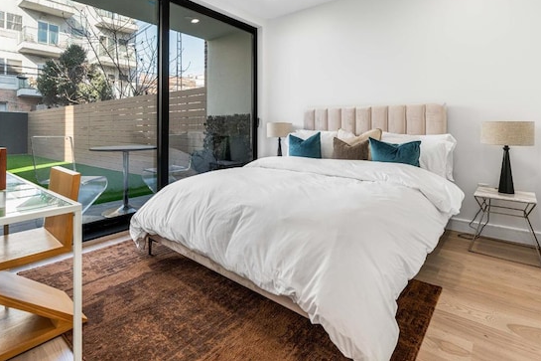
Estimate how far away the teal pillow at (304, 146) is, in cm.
330.3
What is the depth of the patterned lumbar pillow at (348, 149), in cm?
293.6
